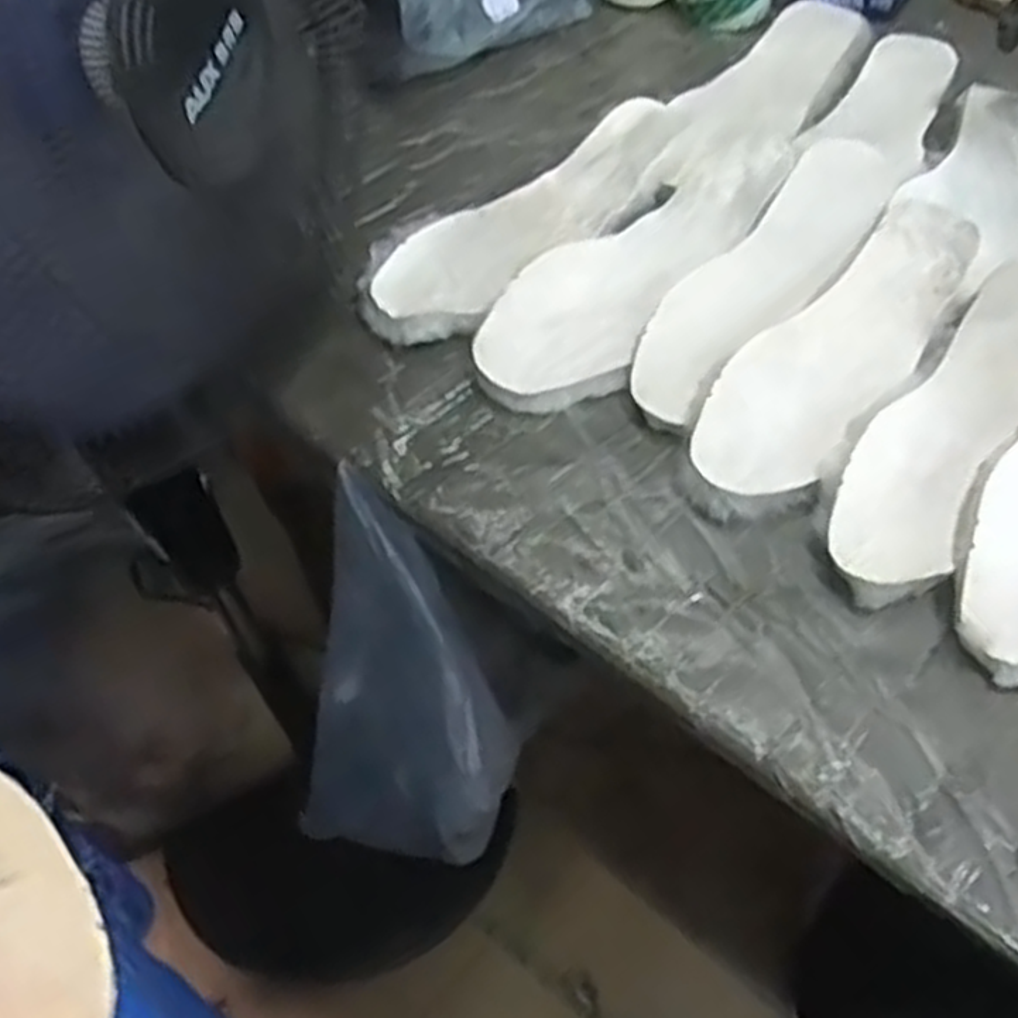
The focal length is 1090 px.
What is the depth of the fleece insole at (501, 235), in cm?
71.9
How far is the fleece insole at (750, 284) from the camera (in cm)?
68.4
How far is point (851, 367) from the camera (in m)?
0.64
